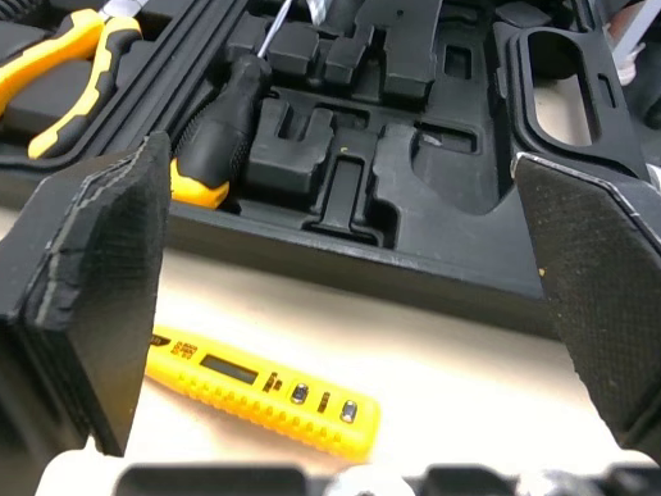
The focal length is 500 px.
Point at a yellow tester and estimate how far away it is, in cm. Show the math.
Position in the image: (260, 382)
Endpoints: (251, 422), (275, 361)
Size in the image = sqrt((275 - 251)^2 + (422 - 361)^2) = 66 px
True size ≈ 1.9 cm
Distance from the camera = focal length * true size / size in the image = 500 * 1.9 / 66 = 14.4 cm
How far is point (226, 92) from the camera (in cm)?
21.3
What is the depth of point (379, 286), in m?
0.171
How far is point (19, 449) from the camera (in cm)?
6.2
